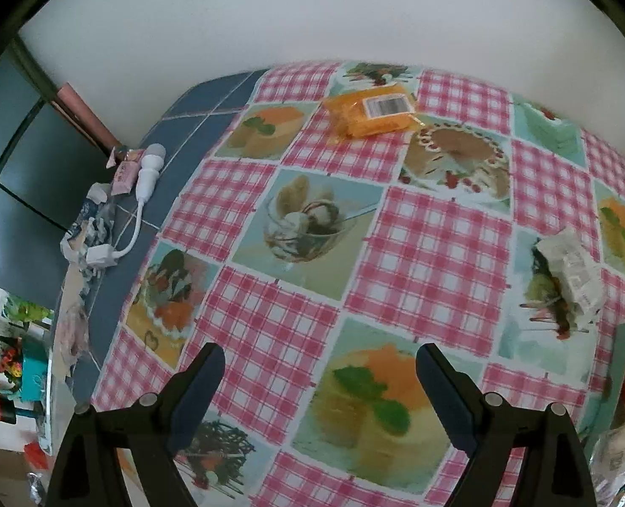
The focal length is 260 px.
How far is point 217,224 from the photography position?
0.884 feet

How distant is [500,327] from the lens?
155mm

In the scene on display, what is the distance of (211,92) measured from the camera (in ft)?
1.479

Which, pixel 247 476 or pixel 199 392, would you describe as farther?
pixel 247 476

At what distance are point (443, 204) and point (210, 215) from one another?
0.243 meters

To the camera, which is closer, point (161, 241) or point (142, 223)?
point (161, 241)

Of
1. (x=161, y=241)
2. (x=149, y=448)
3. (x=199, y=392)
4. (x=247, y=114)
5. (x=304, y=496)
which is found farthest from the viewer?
(x=247, y=114)

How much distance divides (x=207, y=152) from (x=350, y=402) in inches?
14.12

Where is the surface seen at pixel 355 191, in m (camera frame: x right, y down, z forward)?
(0.040, -0.059, 0.239)

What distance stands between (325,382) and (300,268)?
0.315 ft

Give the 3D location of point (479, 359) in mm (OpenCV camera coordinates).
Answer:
(124, 76, 151)

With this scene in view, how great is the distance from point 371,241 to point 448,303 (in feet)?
0.268

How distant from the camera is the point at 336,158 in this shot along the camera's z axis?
26.3cm

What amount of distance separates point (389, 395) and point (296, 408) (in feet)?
0.233

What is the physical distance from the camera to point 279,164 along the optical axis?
0.281 m

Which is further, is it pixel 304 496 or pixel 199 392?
pixel 304 496

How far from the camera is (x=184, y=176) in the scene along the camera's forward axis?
1.085 ft

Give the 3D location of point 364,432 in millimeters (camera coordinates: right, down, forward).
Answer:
(37, 129, 152)

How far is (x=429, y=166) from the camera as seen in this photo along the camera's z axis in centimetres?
22.9

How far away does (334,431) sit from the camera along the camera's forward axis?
0.517 feet

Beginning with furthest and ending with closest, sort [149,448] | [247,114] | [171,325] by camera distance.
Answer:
[247,114] > [171,325] > [149,448]

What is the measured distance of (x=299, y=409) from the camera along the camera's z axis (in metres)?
0.171
